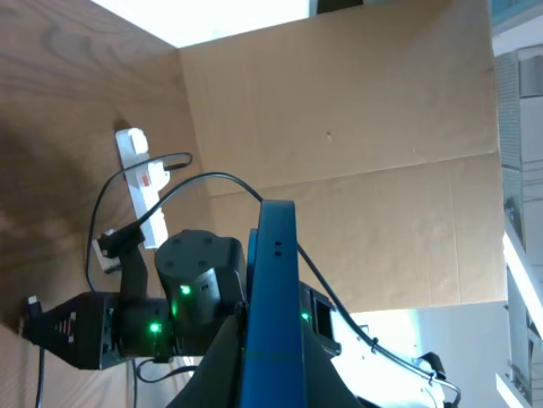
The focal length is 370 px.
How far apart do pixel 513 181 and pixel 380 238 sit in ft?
8.03

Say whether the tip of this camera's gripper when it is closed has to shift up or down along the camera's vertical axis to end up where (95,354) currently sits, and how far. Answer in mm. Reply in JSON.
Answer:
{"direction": "down", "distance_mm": 95}

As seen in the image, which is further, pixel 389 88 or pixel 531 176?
pixel 531 176

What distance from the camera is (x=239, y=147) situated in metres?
0.99

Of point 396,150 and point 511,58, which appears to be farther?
point 511,58

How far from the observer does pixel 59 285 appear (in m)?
0.42

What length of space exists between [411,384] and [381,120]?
2.240 ft

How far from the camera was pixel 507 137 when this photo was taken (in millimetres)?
2859

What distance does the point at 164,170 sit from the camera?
0.62 m

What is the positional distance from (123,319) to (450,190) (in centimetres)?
85.5

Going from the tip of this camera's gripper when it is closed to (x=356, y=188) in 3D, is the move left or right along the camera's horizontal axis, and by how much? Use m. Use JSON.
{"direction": "right", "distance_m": 0.225}

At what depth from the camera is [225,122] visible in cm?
97.8

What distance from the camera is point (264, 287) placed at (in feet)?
0.28

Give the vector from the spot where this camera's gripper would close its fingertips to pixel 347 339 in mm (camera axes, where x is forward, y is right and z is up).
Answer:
(269, 77, -100)

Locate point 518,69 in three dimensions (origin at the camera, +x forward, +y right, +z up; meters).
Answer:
(2.710, 1.831, 0.994)

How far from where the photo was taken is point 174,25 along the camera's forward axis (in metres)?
0.80

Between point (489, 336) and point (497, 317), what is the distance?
0.18 meters

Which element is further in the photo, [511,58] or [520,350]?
[520,350]

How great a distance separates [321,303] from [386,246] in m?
0.68

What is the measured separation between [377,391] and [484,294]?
78.5 centimetres

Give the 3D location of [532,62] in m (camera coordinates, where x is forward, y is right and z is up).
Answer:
(2.661, 1.897, 1.025)

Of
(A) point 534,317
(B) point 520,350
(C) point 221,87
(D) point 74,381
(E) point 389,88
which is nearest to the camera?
(D) point 74,381

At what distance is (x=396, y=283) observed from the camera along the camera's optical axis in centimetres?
100.5

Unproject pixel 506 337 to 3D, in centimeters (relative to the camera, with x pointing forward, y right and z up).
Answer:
(327.0, 209.8, -118.9)

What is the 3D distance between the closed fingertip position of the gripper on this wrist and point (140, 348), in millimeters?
280

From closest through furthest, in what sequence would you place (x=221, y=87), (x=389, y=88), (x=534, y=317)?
(x=389, y=88)
(x=221, y=87)
(x=534, y=317)

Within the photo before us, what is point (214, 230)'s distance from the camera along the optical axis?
1056 millimetres
